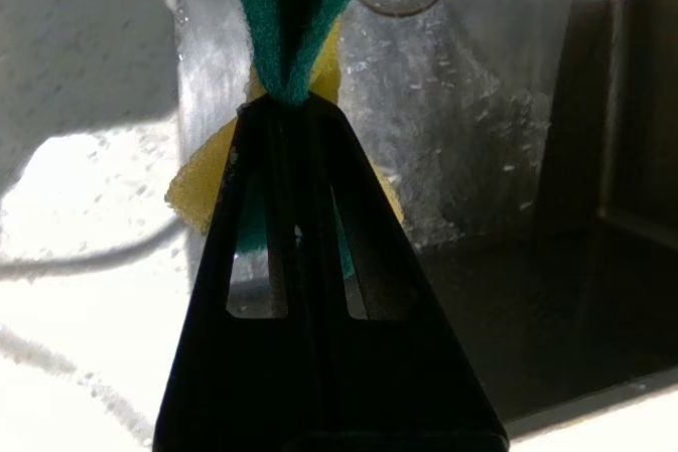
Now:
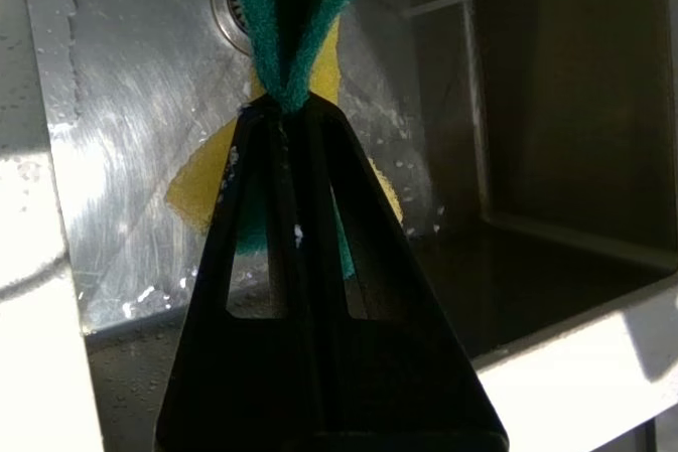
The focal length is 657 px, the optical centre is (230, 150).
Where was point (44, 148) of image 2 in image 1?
[173, 117]
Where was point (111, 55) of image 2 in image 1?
out of view
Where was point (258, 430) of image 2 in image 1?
on the gripper
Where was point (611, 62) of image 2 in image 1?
out of view
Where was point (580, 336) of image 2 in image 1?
out of view
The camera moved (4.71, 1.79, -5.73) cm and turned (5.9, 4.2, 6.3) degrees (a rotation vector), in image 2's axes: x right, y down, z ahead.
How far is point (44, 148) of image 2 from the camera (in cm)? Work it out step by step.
Same point in image 1: (173, 117)
Lens distortion: small
Corrected for the turn = (173, 117) rotated by (-5.9, -4.2, -6.3) degrees = (124, 194)
Parallax in x = 124 - 44 = 80 px
Pixels from centre = 124 - 230 = -106 px
Depth = (focal length · move right - pixels from centre · move ahead) / parallax = (657 · 4.71 - (-106) · (-5.73)) / 80 = (3094.47 - 607.38) / 80 = 2487.09 / 80 = 31.1 cm
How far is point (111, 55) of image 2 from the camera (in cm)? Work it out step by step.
Same point in image 1: out of view, so can't triangulate
Depth by eye ≈ 53.2 cm
